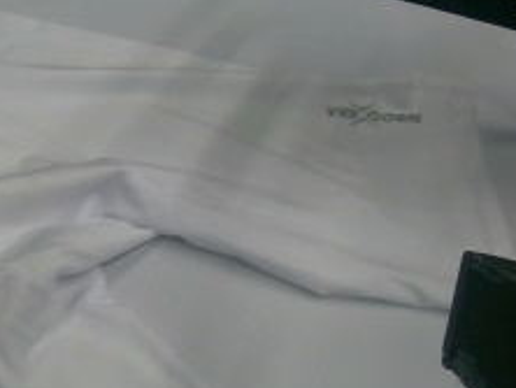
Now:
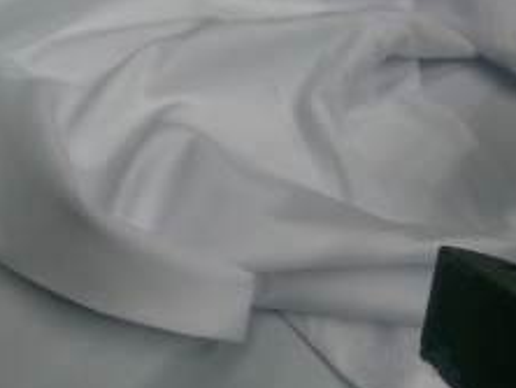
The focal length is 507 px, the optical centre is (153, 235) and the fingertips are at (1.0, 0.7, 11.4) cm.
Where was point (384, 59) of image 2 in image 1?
[59, 281]
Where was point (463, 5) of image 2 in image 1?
[133, 200]
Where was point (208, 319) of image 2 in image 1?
out of view
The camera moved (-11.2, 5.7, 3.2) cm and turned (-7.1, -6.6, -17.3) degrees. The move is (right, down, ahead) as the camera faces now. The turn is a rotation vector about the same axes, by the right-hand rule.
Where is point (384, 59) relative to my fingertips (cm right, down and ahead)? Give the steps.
In image 1: (59, 281)
Lens distortion: small
Corrected for the turn = (59, 281) rotated by (7.1, 6.6, 17.3) degrees = (118, 198)
Shift in x = 118 - 384 = -266 px
Pixels from centre = 118 - 153 = -35 px
Depth = (focal length * move right - pixels from centre * move ahead) / shift = (507 * (-11.2) - (-35) * 3.2) / (-266) = (-5678.4 - (-112)) / (-266) = -5566.4 / (-266) = 20.9 cm
Right of the camera = (x - centre x) * depth / focal length = (384 - 153) * 20.9 / 507 = 9.5 cm
Down from the camera = (y - centre y) * depth / focal length = (59 - 235) * 20.9 / 507 = -7.3 cm
From the fingertips = (right, down, depth) - fingertips = (9.5, -7.3, 20.9) - (1.0, 0.7, 11.4) = (8.5, -8.0, 9.5) cm
If I closed now, would that point be between the fingertips? no
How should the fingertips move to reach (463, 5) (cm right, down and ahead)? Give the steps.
In image 1: (133, 200)
Lens distortion: small
Corrected for the turn = (133, 200) rotated by (7.1, 6.6, 17.3) degrees = (212, 141)
Shift in x = 212 - 463 = -251 px
Pixels from centre = 212 - 153 = 59 px
Depth = (focal length * move right - pixels from centre * move ahead) / shift = (507 * (-11.2) - 59 * 3.2) / (-251) = (-5678.4 - 188.8) / (-251) = -5867.2 / (-251) = 23.4 cm
Right of the camera ~ 14.5 cm
Down from the camera ~ -10.7 cm
From the fingertips = (right, down, depth) - fingertips = (14.5, -10.7, 23.4) - (1.0, 0.7, 11.4) = (13.5, -11.4, 12.0) cm
If I closed now, would that point be between the fingertips? no
